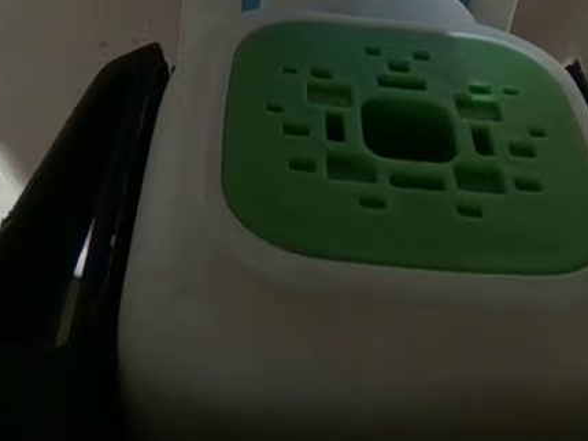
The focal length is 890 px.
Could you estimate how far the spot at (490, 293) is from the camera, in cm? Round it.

The spot at (490, 293) lies at roughly 7 centimetres from the camera.

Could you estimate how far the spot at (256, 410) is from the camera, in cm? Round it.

The spot at (256, 410) lies at roughly 7 centimetres from the camera.

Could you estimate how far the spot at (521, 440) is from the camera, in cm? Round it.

The spot at (521, 440) lies at roughly 7 centimetres from the camera.

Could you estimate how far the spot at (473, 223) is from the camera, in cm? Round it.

The spot at (473, 223) lies at roughly 8 centimetres from the camera.

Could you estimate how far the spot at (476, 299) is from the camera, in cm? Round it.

The spot at (476, 299) lies at roughly 7 centimetres from the camera.

